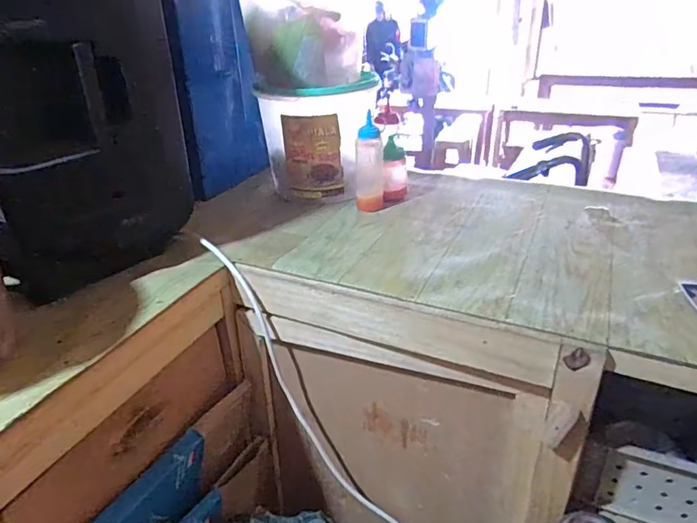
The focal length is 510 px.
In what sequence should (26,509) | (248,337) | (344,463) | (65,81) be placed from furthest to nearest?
(344,463), (248,337), (65,81), (26,509)

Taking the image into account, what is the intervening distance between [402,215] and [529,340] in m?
0.425

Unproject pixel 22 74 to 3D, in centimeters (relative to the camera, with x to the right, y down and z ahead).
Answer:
(-42.5, -24.3, 64.9)

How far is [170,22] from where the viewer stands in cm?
97.9

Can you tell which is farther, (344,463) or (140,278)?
(344,463)

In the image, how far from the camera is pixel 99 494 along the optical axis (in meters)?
0.691

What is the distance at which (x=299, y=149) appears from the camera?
1032mm

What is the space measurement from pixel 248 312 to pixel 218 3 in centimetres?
74.9

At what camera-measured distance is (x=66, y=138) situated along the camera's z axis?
0.707 metres

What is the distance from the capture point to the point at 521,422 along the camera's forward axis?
76.1 centimetres

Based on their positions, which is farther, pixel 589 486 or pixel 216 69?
pixel 216 69

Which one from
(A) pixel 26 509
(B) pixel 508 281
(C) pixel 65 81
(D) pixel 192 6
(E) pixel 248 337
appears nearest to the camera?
(A) pixel 26 509

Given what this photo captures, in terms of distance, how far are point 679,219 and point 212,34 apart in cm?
106.1

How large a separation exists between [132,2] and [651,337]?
0.831 meters

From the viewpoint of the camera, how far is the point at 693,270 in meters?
0.827

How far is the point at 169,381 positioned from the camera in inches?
30.87

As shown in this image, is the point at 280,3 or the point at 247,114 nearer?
the point at 280,3

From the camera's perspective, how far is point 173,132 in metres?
0.829

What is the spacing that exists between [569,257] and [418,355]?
30.7 cm

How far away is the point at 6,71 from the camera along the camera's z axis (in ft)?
2.092

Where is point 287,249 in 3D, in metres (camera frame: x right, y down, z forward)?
(-0.110, -0.022, 0.915)

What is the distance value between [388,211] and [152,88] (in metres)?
0.503

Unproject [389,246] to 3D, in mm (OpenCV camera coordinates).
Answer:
(72, -26, 902)
